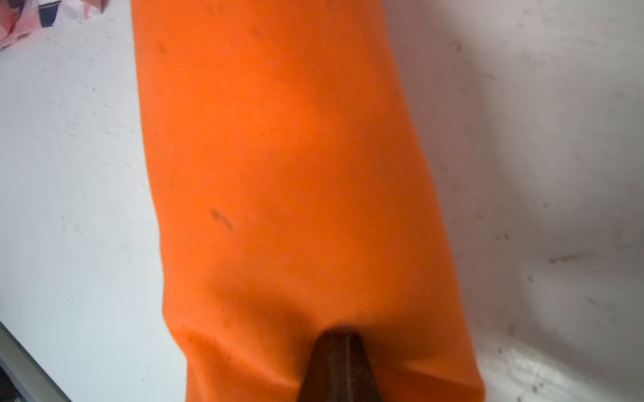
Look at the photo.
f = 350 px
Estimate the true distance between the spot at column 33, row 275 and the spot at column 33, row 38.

14.1 cm

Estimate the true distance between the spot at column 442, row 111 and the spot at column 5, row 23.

25.6 cm

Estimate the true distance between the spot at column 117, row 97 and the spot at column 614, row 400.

22.4 cm

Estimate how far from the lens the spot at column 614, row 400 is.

10.2 cm

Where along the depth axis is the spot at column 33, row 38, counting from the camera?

20.1 cm

